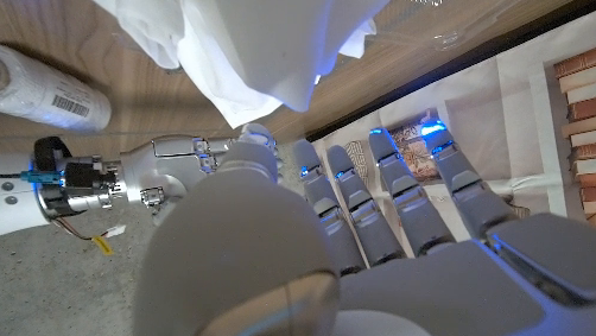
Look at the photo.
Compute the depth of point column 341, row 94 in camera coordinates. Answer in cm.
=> 53.2
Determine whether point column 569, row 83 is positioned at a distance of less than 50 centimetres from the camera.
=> yes
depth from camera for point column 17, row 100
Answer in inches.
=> 9.7
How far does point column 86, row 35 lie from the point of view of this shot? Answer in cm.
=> 25.5
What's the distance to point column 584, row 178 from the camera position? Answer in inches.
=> 12.4
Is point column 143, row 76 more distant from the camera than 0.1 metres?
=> yes
